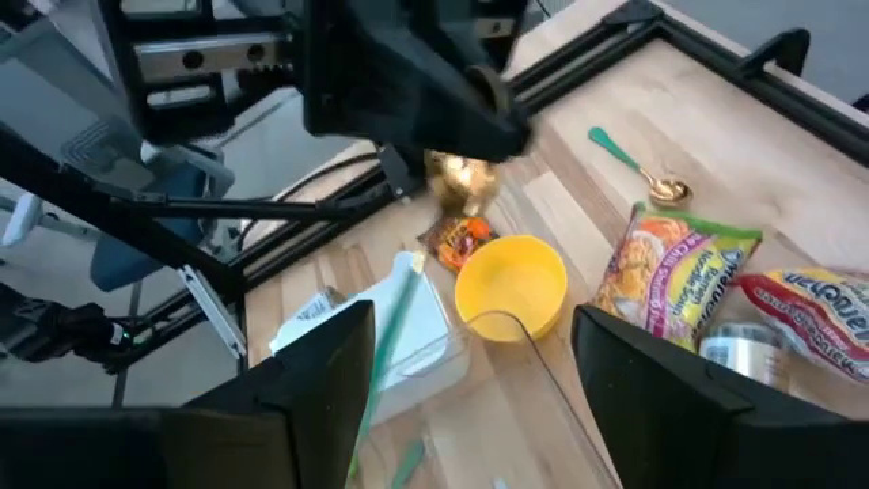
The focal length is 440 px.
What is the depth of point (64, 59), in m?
1.405
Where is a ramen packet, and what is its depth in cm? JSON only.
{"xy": [680, 256], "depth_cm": 40.0}
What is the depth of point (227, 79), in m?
0.159
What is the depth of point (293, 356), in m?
0.074
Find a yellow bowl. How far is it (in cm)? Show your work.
Location: (511, 280)
Edge pixels: (455, 288), (566, 288)
Apparent span = 566 − 455 = 111 px
Actual span ≈ 12.0 cm
Depth = focal length × actual span / apparent span = 440 × 12.0 / 111 = 47.6 cm
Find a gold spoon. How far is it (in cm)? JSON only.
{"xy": [671, 194], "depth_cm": 46.5}
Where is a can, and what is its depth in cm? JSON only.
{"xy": [740, 345], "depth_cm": 33.2}
